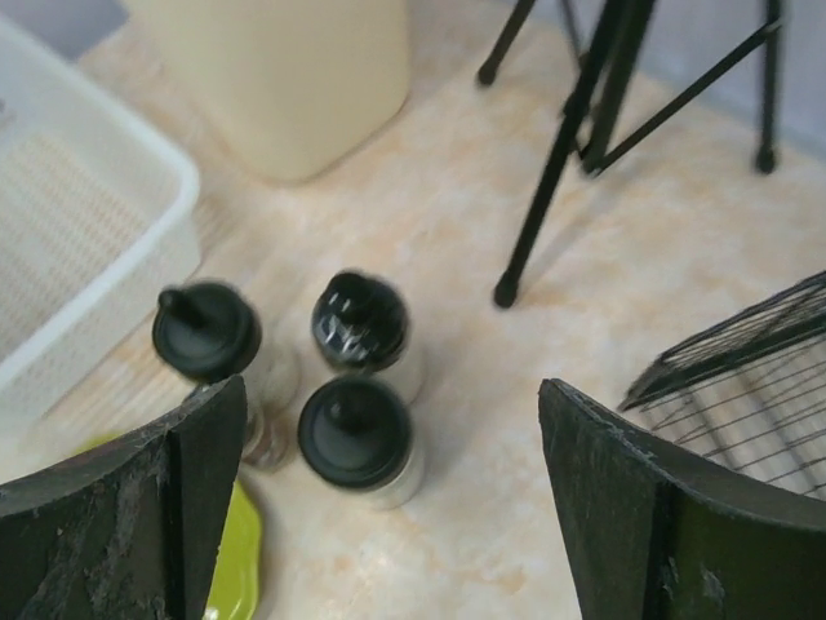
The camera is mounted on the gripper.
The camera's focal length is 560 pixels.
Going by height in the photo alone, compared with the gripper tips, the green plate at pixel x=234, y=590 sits lower.
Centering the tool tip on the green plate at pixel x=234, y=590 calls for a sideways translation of 11 cm to the left.
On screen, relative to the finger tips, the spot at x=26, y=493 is lower.
